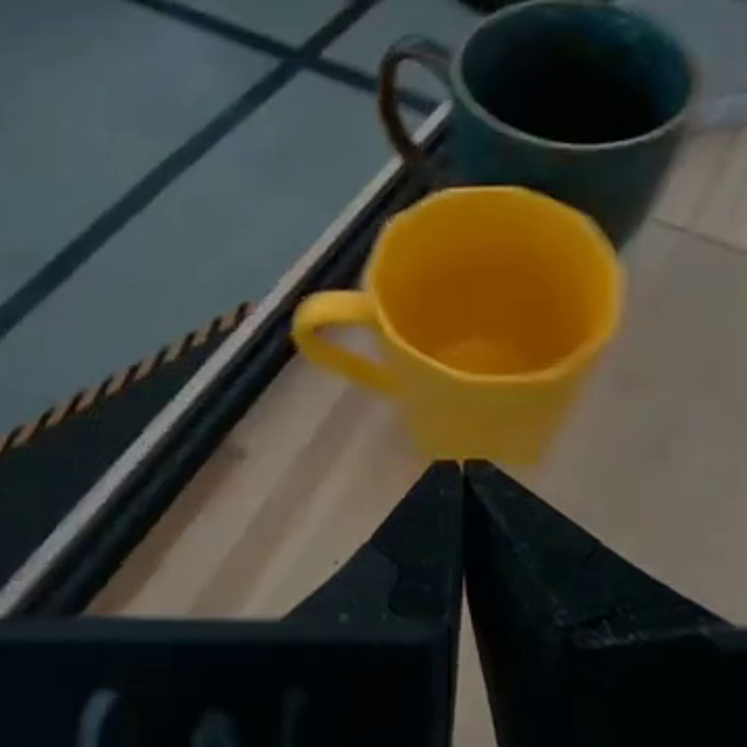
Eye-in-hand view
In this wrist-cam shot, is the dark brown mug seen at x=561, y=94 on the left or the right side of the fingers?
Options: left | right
right
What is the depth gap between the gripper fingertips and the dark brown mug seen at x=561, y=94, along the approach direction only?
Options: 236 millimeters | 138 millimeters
236 millimeters
